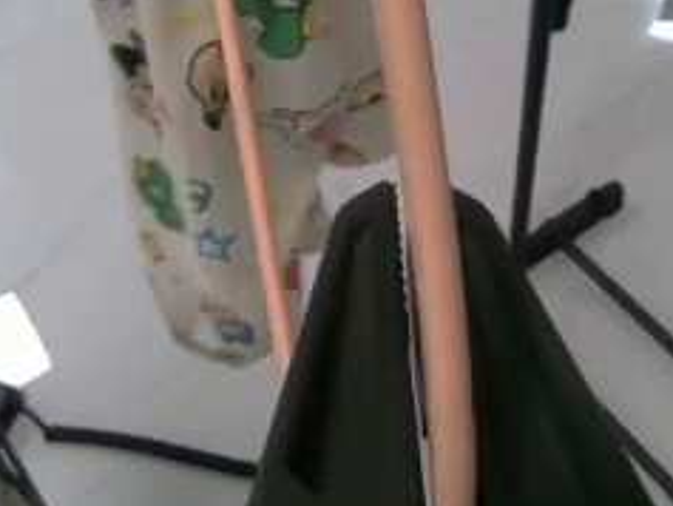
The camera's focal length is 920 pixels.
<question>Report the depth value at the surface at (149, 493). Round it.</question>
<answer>Approx. 4ft</answer>
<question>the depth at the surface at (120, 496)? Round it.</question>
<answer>Approx. 4ft</answer>
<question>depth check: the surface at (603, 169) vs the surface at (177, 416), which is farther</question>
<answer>The surface at (603, 169)</answer>
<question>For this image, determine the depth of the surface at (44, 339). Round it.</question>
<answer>Approx. 4ft</answer>
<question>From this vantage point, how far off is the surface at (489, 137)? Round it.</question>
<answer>Approx. 5ft</answer>
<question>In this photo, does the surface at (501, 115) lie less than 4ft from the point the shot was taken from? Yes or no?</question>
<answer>No</answer>
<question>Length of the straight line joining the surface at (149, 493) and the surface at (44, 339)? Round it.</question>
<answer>Approx. 1ft</answer>
